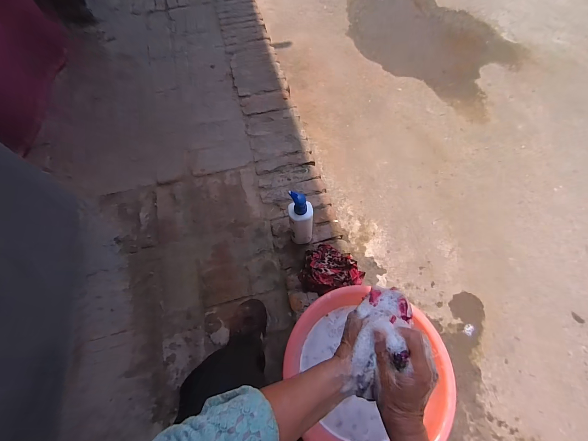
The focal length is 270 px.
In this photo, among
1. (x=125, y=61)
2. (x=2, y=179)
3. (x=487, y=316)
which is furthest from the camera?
(x=125, y=61)

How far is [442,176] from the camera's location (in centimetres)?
106.0

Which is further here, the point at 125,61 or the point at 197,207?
the point at 125,61

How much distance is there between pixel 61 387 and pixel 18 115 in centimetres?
96.5

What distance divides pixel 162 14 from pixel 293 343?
1.713m

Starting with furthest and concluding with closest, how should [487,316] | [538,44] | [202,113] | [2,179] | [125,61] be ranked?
1. [538,44]
2. [125,61]
3. [202,113]
4. [487,316]
5. [2,179]

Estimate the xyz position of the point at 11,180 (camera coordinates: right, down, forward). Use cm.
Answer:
(-60.5, -8.6, 59.0)

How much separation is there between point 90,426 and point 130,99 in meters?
1.159

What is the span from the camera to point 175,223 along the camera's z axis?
0.926 m

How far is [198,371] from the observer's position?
1.378ft

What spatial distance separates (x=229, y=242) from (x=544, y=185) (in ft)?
3.975

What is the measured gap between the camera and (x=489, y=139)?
3.782 feet

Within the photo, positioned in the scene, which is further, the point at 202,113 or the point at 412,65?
the point at 412,65

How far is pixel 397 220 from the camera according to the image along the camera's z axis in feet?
3.314

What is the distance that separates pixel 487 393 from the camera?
0.759 meters

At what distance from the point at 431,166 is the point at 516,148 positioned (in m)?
0.390

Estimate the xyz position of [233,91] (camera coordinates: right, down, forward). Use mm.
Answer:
(-262, -564, 1178)

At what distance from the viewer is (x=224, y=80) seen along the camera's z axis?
1203 millimetres

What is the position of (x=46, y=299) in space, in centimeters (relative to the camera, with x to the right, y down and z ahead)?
(-60.9, 19.4, 68.2)

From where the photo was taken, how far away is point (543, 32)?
1.421m

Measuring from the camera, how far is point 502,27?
1405 millimetres

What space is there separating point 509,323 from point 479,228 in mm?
320

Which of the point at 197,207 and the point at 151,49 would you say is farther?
the point at 151,49
